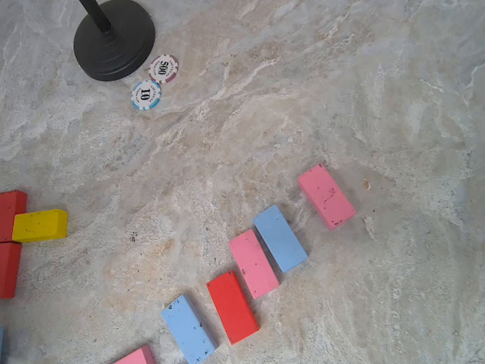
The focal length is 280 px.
Q: open gripper how much for the red block seen at (238, 321)?
A: ~2.9 centimetres
Q: Quick one: depth of the light blue block seen at (282, 242)?
A: ~27.3 centimetres
Q: Find the distance between the red block seen at (238, 321) and the pink block seen at (244, 246).
A: ~6.8 centimetres
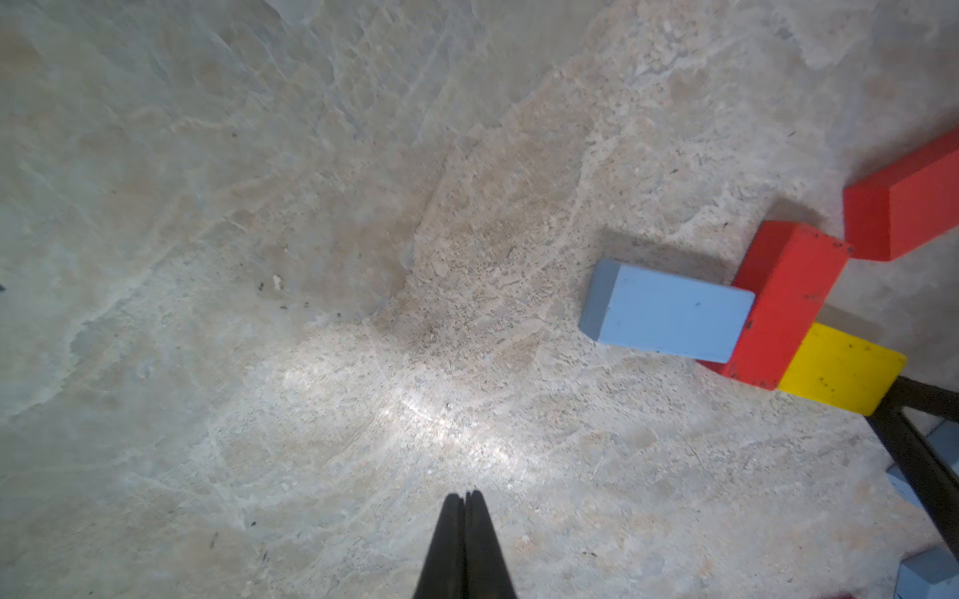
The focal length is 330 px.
Q: open gripper how much for the blue block seen at (651, 310)?
A: ~2.8 centimetres
Q: Quick one: depth of the blue block seen at (651, 310)?
A: ~12.4 centimetres
Q: Find the distance between the yellow block seen at (840, 371) and the blue block seen at (651, 310).
A: ~10.2 centimetres
